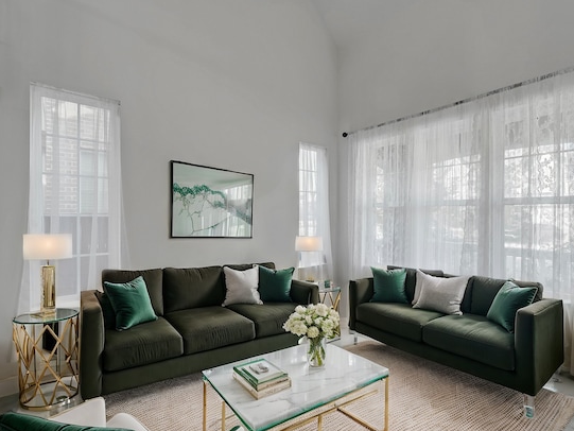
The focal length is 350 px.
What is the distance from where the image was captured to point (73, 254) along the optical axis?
10.6 ft

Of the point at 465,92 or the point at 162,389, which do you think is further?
the point at 465,92

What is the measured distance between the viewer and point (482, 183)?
140 inches

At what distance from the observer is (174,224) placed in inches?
152

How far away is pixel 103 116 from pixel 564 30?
4.34 meters

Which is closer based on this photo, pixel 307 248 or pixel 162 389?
pixel 162 389

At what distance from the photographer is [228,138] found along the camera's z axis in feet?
14.1

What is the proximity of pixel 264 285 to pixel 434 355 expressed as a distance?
1.79 meters

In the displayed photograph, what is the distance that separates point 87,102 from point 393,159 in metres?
3.47

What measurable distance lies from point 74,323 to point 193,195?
168 centimetres

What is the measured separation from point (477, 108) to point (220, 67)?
2.94 m

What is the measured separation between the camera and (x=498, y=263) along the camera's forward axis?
135 inches

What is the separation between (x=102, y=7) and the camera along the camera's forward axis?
343cm

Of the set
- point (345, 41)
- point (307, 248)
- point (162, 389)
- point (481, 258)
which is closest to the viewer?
point (162, 389)

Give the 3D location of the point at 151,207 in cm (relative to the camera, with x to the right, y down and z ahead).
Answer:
(-140, -8, 371)

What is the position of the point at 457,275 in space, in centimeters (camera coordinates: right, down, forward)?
(188, 66, 377)

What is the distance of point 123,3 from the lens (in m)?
3.55

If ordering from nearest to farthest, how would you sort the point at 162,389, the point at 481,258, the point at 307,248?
the point at 162,389 < the point at 481,258 < the point at 307,248

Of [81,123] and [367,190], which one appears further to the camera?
[367,190]

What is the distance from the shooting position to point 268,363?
2.27 meters

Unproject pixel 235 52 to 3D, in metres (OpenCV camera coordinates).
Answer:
(-0.63, -2.00, 4.33)

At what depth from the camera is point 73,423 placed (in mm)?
1439

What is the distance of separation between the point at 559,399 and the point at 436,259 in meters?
1.71
